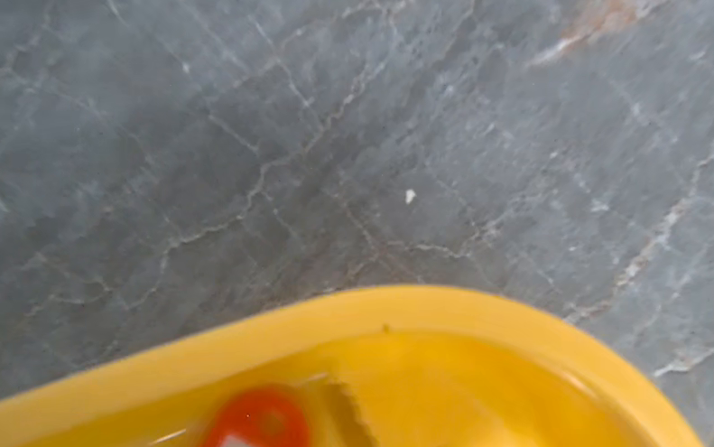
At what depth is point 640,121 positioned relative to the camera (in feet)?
0.47

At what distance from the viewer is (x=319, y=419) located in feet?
0.45

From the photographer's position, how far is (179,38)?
0.15 metres

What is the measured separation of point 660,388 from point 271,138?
110 mm

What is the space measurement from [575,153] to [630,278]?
0.105ft

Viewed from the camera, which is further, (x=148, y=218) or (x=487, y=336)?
(x=148, y=218)

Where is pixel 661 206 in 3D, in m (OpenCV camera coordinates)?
(0.076, -0.004, 0.143)

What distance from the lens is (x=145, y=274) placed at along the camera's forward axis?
144 mm

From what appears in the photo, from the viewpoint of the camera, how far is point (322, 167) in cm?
14.5

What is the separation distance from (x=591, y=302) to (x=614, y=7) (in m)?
0.07

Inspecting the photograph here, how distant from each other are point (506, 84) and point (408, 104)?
0.96 inches

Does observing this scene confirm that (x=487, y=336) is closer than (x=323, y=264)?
Yes

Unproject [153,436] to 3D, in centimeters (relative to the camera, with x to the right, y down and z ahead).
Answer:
(-4.4, 4.4, 14.0)

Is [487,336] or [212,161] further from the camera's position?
[212,161]

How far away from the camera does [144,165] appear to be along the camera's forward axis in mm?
145

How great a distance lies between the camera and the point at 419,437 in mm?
137

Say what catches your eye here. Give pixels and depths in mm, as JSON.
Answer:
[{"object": "mustard-yellow storage box", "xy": [422, 306], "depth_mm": 77}]

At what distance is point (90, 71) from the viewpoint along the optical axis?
146mm
